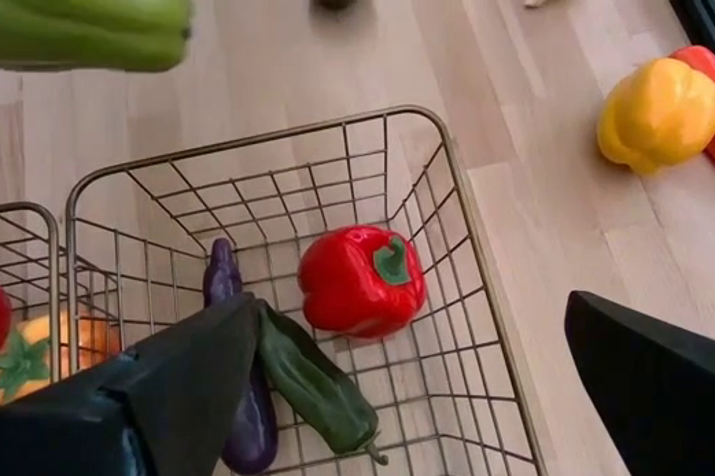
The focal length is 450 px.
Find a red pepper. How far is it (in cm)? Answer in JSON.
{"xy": [361, 279], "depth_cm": 27.7}
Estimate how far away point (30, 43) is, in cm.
15.7
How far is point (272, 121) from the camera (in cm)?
39.9
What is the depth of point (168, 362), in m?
0.070
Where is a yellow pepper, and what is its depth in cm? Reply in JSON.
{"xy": [660, 115], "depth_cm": 31.8}
